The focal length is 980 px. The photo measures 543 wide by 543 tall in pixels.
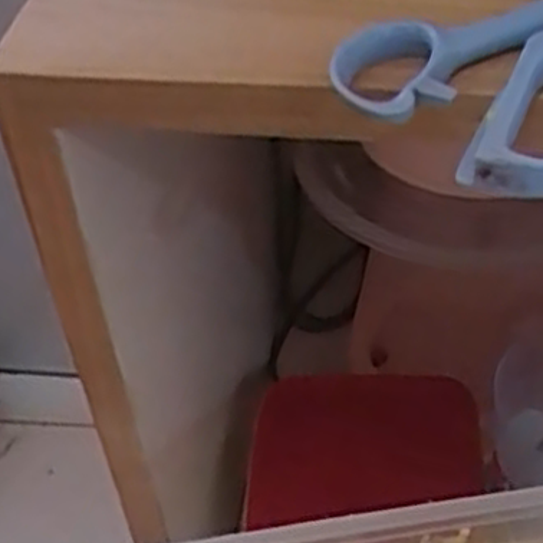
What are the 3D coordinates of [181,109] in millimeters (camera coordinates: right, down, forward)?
(-26, -48, 305)

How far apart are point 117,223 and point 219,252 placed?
16.9 centimetres

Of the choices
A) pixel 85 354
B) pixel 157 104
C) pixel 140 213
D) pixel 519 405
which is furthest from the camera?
pixel 519 405

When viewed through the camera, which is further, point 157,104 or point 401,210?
point 401,210

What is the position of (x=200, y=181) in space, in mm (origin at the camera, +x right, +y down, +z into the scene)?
(-33, -42, 484)

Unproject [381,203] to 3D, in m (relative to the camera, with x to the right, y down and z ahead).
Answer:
(0.056, -0.034, 0.500)

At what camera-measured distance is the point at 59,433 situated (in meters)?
1.123

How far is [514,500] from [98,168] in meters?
0.195

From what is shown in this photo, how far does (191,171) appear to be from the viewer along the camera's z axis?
0.460 meters

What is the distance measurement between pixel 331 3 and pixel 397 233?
0.203 m

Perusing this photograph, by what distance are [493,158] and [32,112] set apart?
0.149 metres

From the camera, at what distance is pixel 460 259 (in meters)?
0.491

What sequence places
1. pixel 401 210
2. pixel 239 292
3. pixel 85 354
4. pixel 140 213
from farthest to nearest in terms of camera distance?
pixel 239 292
pixel 401 210
pixel 140 213
pixel 85 354

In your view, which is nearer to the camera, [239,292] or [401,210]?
[401,210]

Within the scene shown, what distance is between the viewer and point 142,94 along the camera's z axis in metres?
0.304

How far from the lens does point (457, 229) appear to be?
1.631 ft

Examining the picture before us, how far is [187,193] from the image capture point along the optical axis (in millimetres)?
480

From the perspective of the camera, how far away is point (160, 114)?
1.017 feet

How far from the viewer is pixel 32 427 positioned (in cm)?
114.6

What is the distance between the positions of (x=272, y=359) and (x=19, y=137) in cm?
48.8

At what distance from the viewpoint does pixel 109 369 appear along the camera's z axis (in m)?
0.401

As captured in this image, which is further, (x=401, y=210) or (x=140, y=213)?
(x=401, y=210)

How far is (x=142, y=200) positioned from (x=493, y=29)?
20.8 cm
